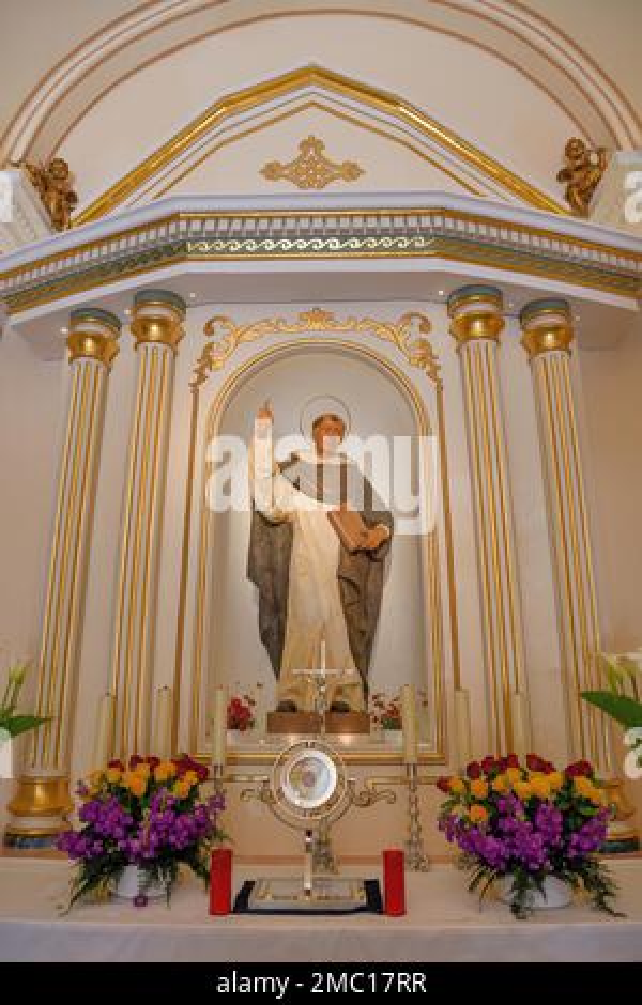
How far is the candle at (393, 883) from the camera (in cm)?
244.9
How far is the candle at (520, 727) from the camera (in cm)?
364.5
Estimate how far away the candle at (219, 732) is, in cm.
323.4
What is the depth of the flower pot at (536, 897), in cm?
260.2
